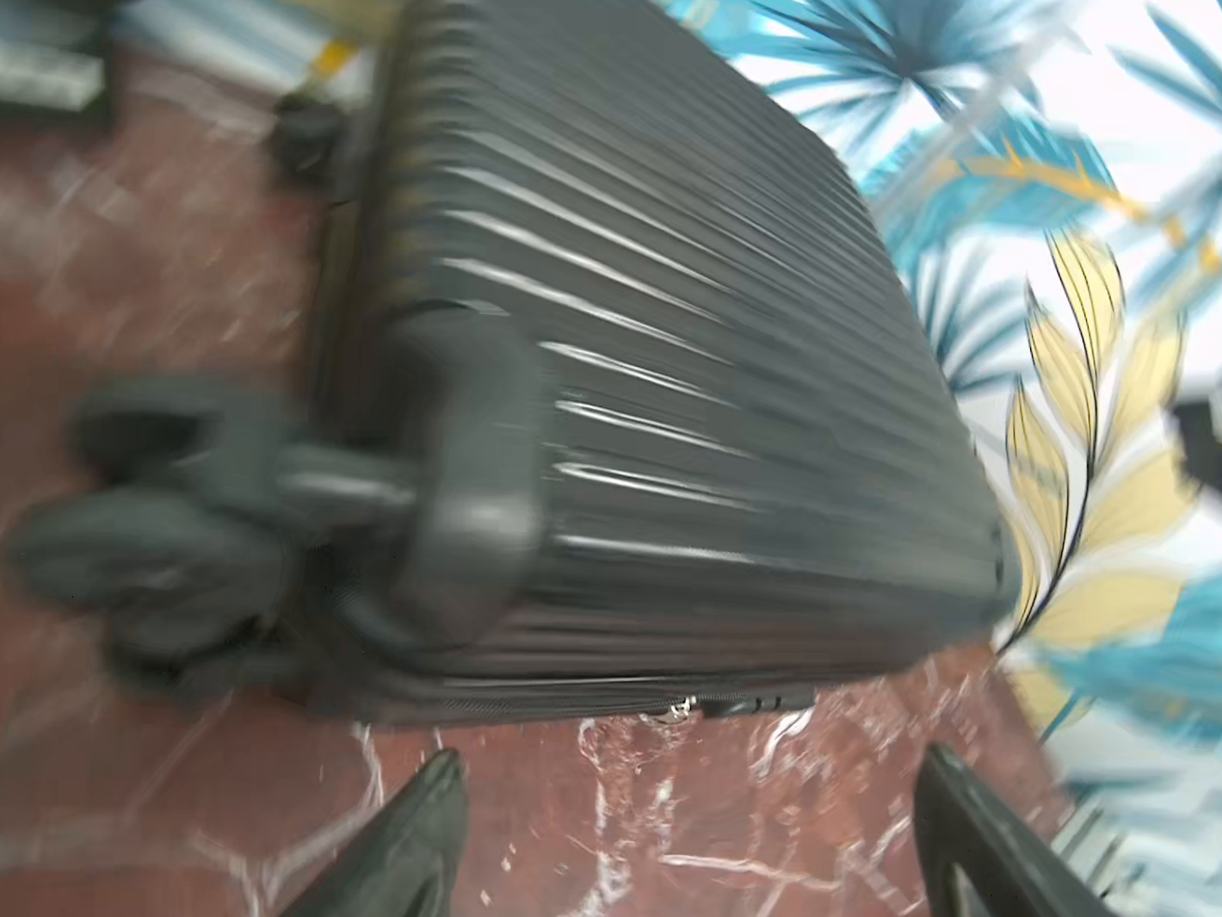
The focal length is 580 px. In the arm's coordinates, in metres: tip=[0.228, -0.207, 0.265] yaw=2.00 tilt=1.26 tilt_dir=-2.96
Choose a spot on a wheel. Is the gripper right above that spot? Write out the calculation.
Wheel: pixel (132, 554)
Spot straight below the gripper: (326, 887)
Offset right in the picture ≈ -0.092 m
Offset up in the picture ≈ 0.039 m
Picture right, in the arm's axes = (cos(yaw), sin(yaw)) = (cos(2.00), sin(2.00)) = (-0.416, 0.909)
Picture up, in the arm's axes = (-sin(yaw), cos(yaw)) = (-0.909, -0.416)
Move = offset right × picture right + offset up × picture up = -0.092 × (-0.416, 0.909) + 0.039 × (-0.909, -0.416) = (0.003, -0.100) m
Goal = tip + move = (0.228, -0.207) + (0.003, -0.100) = (0.231, -0.307) m
Distance to move = √(0.003² + (-0.100)²) = 0.100 m
Lined up (within 0.02 m)? 0.100 ≥ 0.02, so no
